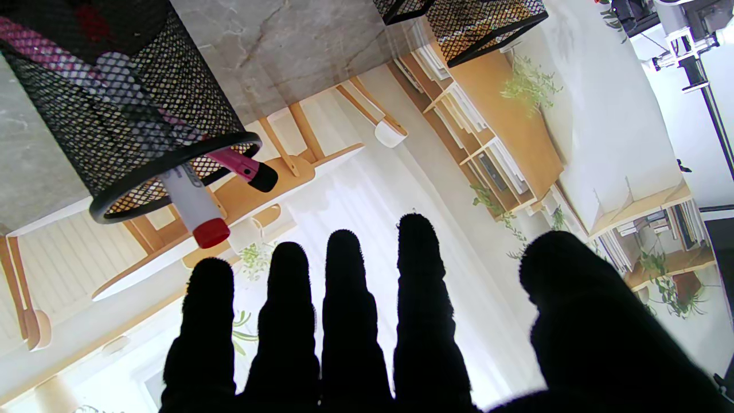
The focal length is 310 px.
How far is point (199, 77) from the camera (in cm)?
16.0
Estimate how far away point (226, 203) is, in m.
0.436
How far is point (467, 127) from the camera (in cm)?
56.3
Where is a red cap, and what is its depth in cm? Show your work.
Location: (210, 233)
Opposite edges: (196, 240), (226, 225)
Span in the image = √((226 − 196)² + (240 − 225)²) = 34 px
Real span ≈ 1.3 cm
Distance from the camera = focal length × real span ÷ span in the image = 310 × 1.3 ÷ 34 = 11.9 cm
